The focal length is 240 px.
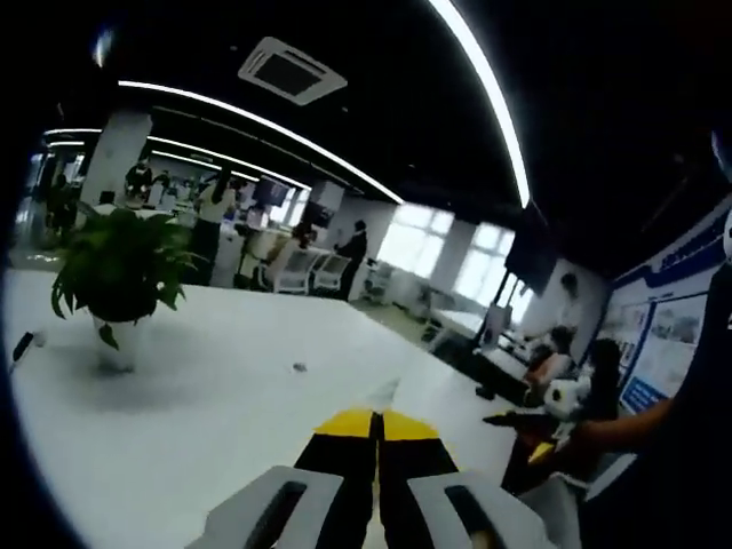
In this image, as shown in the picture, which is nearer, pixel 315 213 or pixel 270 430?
pixel 270 430

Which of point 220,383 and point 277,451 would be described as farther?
point 220,383

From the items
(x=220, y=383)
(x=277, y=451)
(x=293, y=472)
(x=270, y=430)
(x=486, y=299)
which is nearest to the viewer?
(x=293, y=472)

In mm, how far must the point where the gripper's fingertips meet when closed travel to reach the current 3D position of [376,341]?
893

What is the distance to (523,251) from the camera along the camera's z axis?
3.077ft

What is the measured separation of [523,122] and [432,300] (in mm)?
3390

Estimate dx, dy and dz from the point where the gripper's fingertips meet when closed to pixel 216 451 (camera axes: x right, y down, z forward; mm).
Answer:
(-254, 196, 136)

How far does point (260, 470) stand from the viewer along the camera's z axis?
0.27m

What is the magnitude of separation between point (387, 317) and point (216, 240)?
2789 mm

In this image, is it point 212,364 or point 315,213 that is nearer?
point 212,364

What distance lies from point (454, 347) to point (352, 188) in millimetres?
4956

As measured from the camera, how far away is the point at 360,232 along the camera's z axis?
11.571ft

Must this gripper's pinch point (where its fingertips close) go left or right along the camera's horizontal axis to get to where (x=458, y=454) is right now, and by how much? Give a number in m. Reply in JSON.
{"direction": "right", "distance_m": 0.196}

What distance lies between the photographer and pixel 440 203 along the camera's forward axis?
4608 millimetres

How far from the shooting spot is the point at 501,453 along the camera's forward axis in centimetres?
50.2

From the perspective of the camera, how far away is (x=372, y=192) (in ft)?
18.47

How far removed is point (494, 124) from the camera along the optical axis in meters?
1.84

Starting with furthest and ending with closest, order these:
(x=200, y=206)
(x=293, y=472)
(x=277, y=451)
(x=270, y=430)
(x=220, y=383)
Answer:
(x=200, y=206), (x=220, y=383), (x=270, y=430), (x=277, y=451), (x=293, y=472)

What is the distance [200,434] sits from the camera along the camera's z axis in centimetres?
27.1

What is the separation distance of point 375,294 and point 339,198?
2.89 metres

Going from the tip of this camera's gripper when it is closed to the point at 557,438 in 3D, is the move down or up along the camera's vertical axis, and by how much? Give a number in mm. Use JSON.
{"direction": "down", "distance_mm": 192}

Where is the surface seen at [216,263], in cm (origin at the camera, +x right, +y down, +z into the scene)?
(-202.3, -41.2, 252.4)

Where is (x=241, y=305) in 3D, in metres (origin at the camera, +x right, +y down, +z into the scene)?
(-0.506, 0.035, 0.797)

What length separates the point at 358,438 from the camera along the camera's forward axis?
7.8 centimetres

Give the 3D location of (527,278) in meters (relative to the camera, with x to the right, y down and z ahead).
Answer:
(0.744, -0.089, 1.035)

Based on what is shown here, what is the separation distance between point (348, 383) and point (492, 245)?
4327 mm

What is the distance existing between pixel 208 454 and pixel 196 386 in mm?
169
